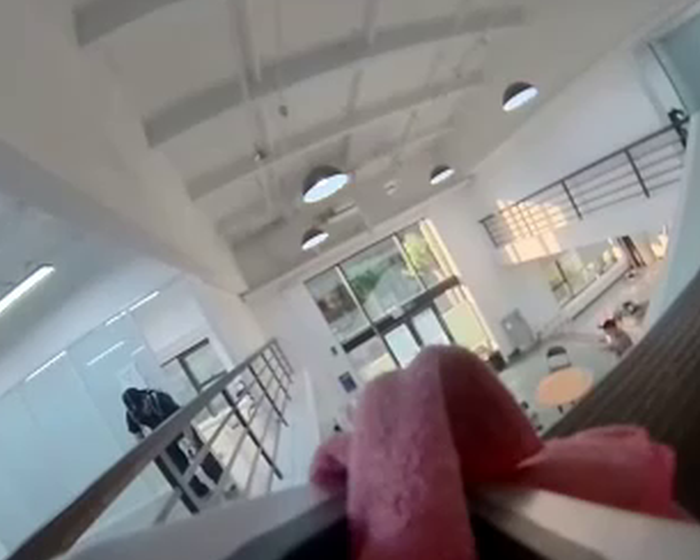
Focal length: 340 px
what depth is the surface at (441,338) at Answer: roughly 835 cm
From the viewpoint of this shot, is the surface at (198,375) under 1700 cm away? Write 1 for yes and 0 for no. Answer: 1
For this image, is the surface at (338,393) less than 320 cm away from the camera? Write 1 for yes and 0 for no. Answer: 0
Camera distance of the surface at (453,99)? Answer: roughly 641 cm
